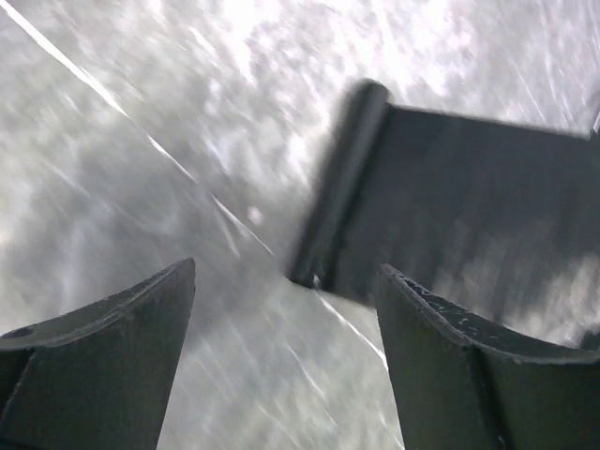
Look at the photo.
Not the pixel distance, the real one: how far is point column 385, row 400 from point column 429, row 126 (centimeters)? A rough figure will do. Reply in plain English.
Point column 385, row 400 and point column 429, row 126 sit about 18 cm from each other.

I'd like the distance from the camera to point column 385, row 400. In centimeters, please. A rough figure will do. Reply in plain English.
In camera coordinates, point column 385, row 400 has a depth of 24 cm.

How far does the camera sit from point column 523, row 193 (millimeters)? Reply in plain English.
Along the camera's viewing axis, point column 523, row 193 is 208 mm out.

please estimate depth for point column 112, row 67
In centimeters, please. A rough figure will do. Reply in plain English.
In this image, the depth of point column 112, row 67 is roughly 16 cm.

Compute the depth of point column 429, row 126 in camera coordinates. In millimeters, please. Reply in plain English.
In this image, the depth of point column 429, row 126 is roughly 228 mm.

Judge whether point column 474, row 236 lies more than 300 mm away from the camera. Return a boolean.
false

